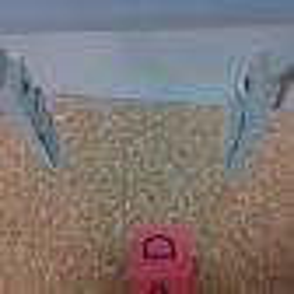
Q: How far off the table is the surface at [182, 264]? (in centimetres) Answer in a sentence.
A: Relative to the table, the height of the surface at [182, 264] is 3.5 cm.
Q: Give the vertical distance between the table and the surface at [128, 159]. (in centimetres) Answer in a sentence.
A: The surface at [128, 159] is 0.0 cm above the table.
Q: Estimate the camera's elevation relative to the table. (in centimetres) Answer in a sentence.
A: The camera is 23.8 cm above the table.
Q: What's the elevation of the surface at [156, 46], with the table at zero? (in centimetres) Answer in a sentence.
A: Measured up from the table, the surface at [156, 46] is at 4.7 cm.
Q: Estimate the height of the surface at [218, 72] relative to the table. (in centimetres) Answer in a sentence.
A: Measured up from the table, the surface at [218, 72] is at 2.6 cm.
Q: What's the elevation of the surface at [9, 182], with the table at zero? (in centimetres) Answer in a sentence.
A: Relative to the table, the height of the surface at [9, 182] is 0.0 cm.
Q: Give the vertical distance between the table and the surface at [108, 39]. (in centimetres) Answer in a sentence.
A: The surface at [108, 39] is 5.1 cm above the table.
